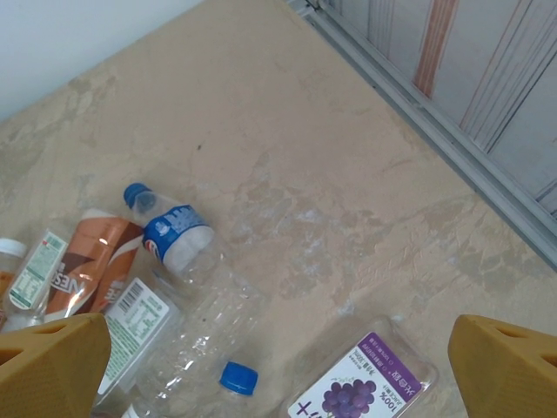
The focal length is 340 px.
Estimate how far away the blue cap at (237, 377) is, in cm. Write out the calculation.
Actual span ≈ 2.9 cm
Opposite edges: (222, 372), (255, 384)
Apparent span = √((255 − 222)² + (384 − 372)²) = 35 px
Distance = focal length × actual span ÷ apparent span = 340 × 2.9 ÷ 35 = 28.2 cm
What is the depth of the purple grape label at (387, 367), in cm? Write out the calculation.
Actual span ≈ 1.7 cm
Opposite edges: (381, 373), (398, 358)
Apparent span = √((398 − 381)² + (373 − 358)²) = 23 px
Distance = focal length × actual span ÷ apparent span = 340 × 1.7 ÷ 23 = 25.1 cm
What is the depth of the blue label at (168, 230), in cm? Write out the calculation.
Actual span ≈ 6.2 cm
Opposite edges: (146, 248), (194, 211)
Apparent span = √((194 − 146)² + (248 − 211)²) = 61 px
Distance = focal length × actual span ÷ apparent span = 340 × 6.2 ÷ 61 = 34.6 cm
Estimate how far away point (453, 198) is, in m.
0.345
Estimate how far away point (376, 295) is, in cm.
32.4
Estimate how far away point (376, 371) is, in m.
0.264
